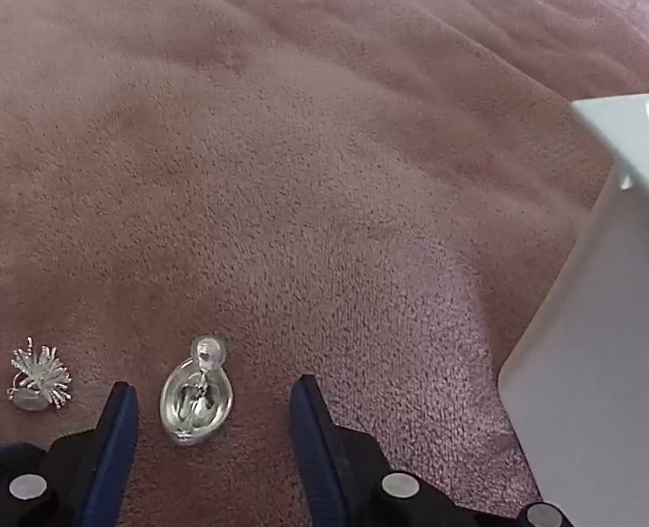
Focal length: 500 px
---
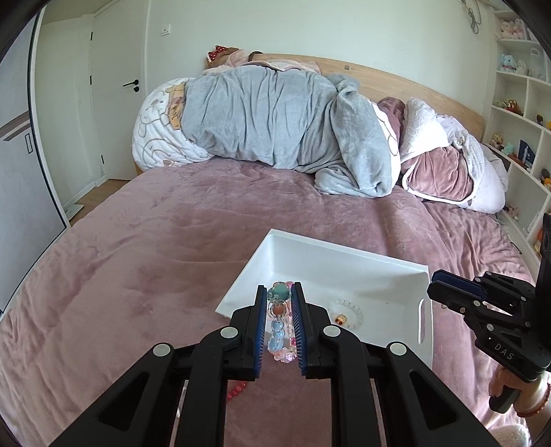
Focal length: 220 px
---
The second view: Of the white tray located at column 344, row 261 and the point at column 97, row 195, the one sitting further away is the point at column 97, row 195.
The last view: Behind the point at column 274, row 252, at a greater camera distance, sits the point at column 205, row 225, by 14.5 cm.
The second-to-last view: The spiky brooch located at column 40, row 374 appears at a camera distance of 11.8 cm.
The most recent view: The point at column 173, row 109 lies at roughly 68.8 cm from the camera.
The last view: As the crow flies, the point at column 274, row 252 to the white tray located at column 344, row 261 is 12.8 cm.
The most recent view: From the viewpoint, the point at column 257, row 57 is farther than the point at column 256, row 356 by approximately 94.5 cm.
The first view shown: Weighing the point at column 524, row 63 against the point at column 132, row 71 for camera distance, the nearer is the point at column 132, row 71.
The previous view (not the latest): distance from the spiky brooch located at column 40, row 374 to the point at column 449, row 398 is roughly 11.6 cm
